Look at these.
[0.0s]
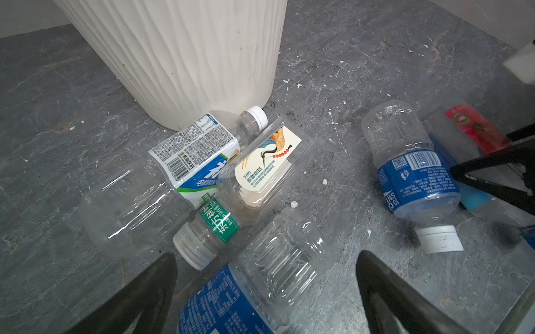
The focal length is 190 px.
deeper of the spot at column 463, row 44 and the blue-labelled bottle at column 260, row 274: spot at column 463, row 44
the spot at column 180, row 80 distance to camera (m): 0.184
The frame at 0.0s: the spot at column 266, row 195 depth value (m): 0.174
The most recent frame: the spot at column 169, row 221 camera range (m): 0.178
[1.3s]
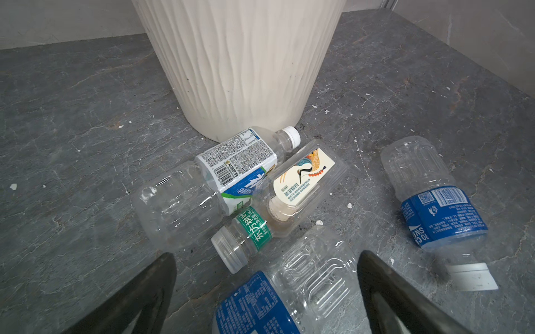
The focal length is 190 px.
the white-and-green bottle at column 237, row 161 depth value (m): 0.198
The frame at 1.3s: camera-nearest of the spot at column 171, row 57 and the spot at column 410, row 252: spot at column 171, row 57
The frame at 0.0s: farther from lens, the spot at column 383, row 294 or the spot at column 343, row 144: spot at column 343, row 144
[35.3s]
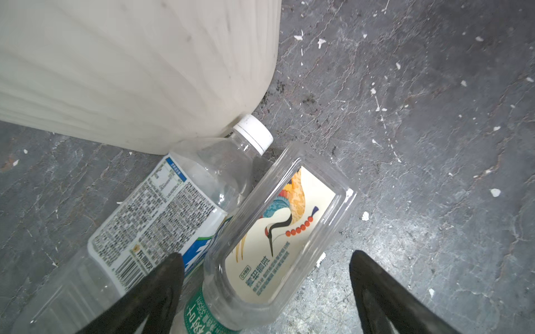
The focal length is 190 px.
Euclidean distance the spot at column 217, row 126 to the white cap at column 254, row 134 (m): 0.036
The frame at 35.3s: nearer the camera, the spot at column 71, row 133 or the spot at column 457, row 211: spot at column 71, row 133
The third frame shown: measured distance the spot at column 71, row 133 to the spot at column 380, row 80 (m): 0.244
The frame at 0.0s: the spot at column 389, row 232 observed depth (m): 0.218
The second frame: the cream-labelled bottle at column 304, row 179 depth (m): 0.198
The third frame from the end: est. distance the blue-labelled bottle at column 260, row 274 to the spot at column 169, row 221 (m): 0.099
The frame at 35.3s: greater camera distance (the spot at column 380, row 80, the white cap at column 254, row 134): spot at column 380, row 80
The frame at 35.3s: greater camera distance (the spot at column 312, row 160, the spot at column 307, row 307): spot at column 307, row 307
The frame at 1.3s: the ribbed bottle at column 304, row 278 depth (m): 0.153
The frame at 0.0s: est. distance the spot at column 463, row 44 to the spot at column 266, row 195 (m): 0.561
